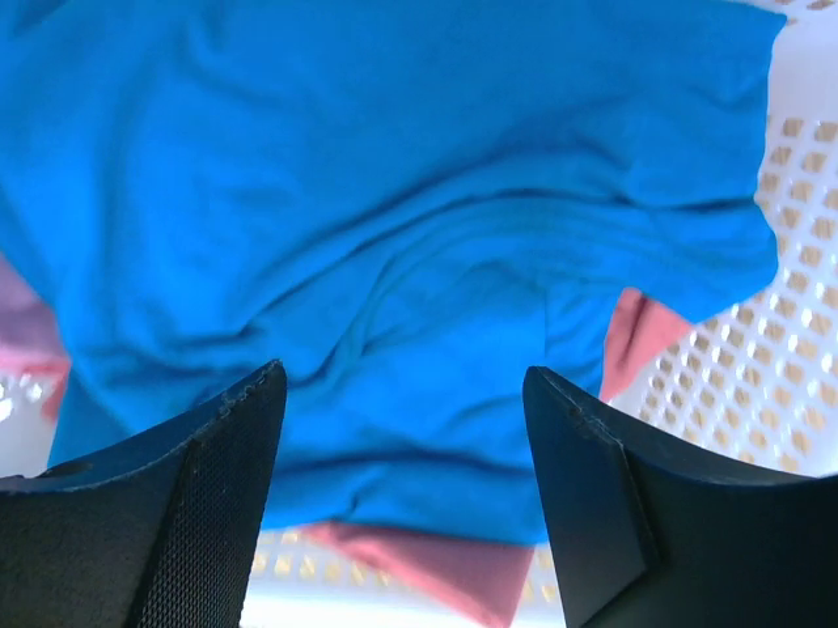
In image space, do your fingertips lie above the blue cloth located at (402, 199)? No.
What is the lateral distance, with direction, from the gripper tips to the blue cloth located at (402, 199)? Left by 0.2 cm.
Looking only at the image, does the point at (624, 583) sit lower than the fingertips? Yes.
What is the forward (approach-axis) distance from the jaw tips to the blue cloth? About 6.1 cm.
